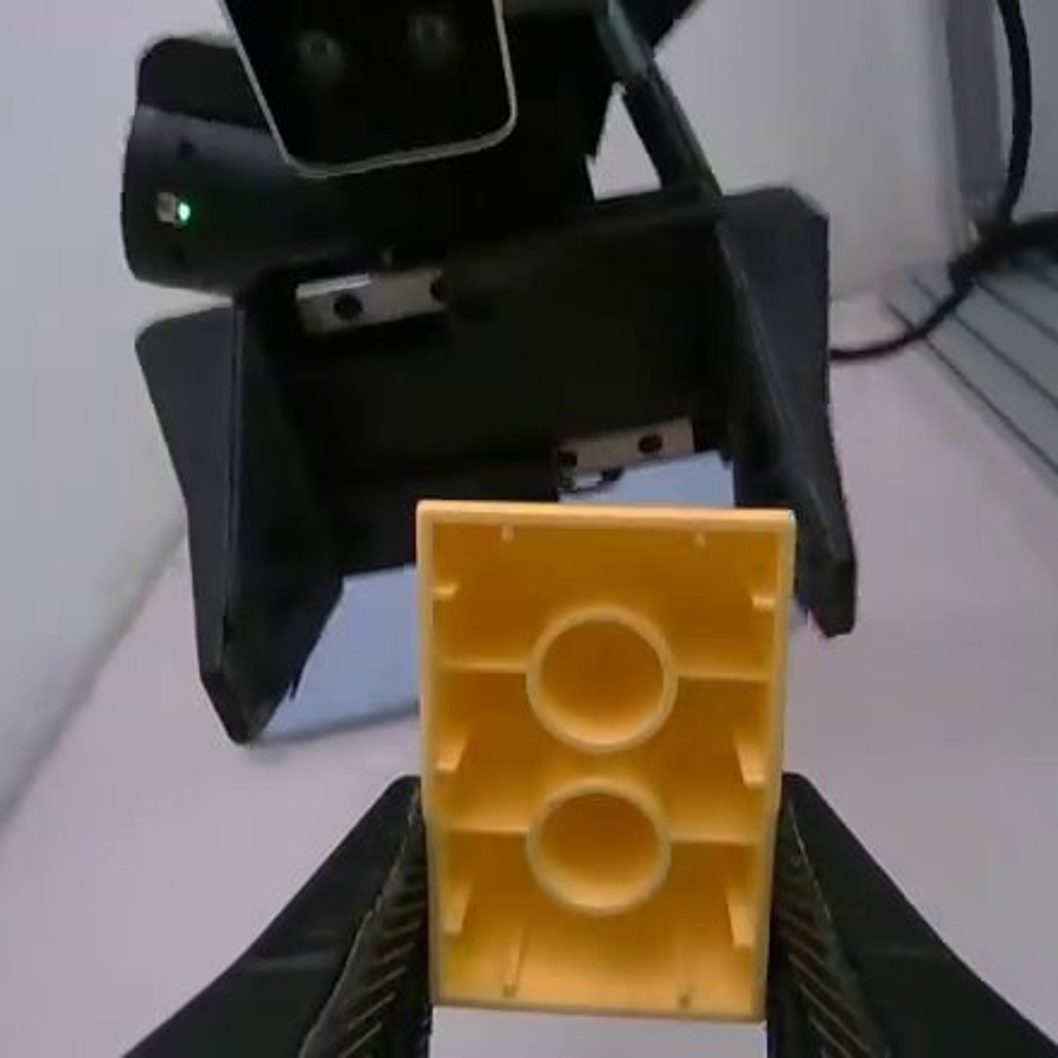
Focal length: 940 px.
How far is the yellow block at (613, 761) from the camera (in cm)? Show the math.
True span ≈ 3.1 cm
Edges: (424, 756), (780, 766)
Apparent span = √((780 - 424)² + (766 - 756)²) = 356 px
Depth = focal length · true span / apparent span = 940 · 3.1 / 356 = 8.2 cm
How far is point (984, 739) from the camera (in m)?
0.433
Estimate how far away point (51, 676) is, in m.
0.673
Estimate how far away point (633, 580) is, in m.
0.081
